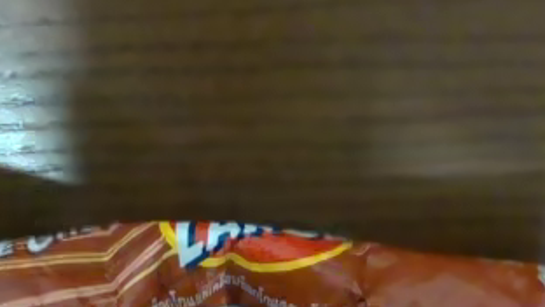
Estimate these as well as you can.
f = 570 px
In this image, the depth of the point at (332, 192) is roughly 9.8 centimeters.
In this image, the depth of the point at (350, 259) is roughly 8.9 centimeters.
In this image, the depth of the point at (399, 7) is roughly 8.8 centimeters.
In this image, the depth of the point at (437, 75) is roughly 9.3 centimeters.
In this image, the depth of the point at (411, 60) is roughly 9.1 centimeters.
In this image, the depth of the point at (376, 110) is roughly 9.4 centimeters.
